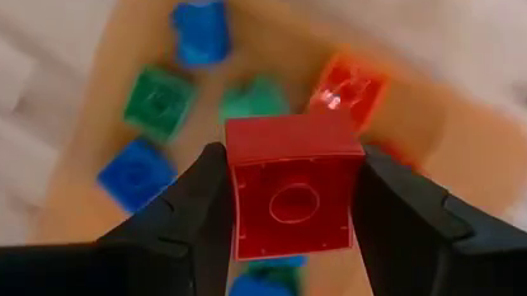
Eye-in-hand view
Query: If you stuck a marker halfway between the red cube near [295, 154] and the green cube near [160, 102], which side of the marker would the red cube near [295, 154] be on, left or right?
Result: right
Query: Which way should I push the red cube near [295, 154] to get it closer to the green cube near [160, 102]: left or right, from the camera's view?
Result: left
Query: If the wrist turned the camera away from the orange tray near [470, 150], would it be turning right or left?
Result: left
